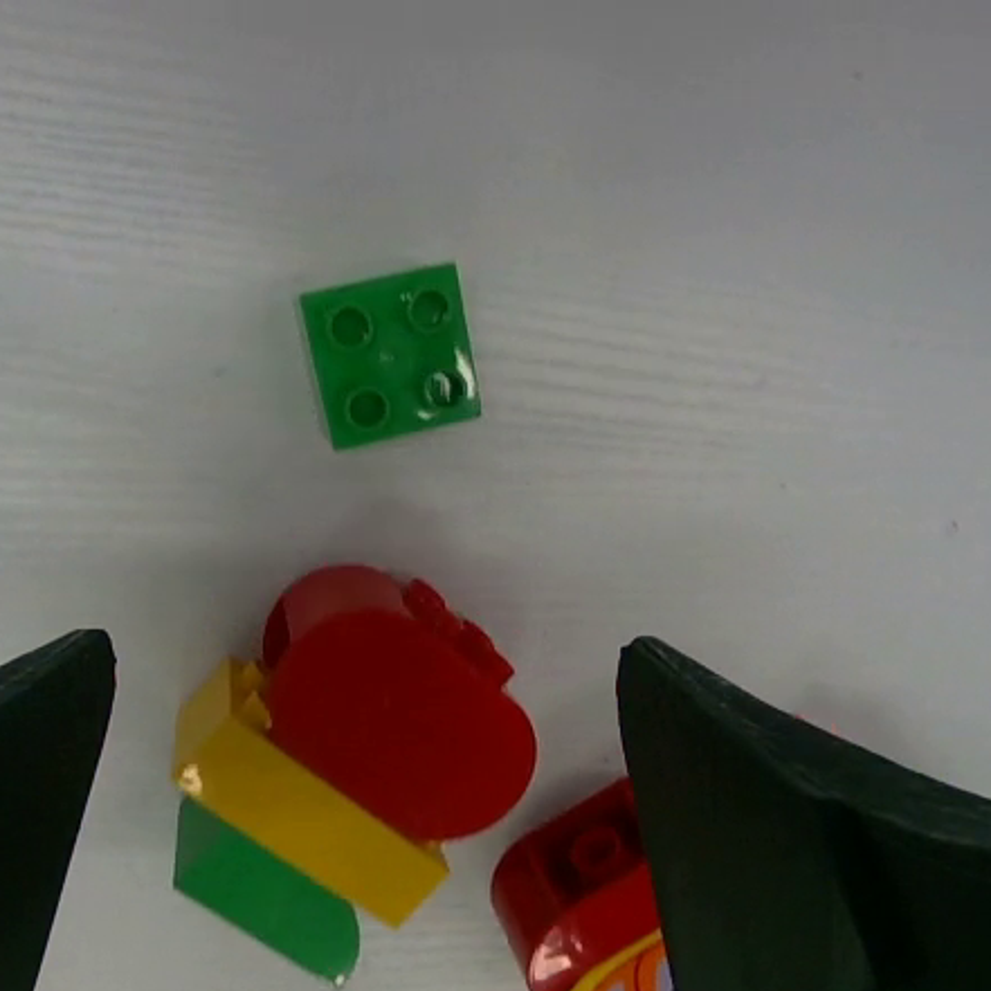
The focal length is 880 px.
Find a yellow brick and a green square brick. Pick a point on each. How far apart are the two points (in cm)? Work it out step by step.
Yellow brick: pixel (313, 796), depth: about 17.9 cm
Green square brick: pixel (392, 358), depth: about 16.8 cm
Difference across the image: about 8.8 cm
Depth difference = 17.9 - 16.8 = 1.1 cm
Total distance = sqrt(difference across the image^2 + depth difference^2) = sqrt(8.8^2 + 1.1^2) = 8.9 cm
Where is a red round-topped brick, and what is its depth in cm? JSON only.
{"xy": [401, 724], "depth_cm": 17.9}
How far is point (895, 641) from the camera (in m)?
0.234
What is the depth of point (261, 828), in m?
0.179
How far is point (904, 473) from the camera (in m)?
0.220
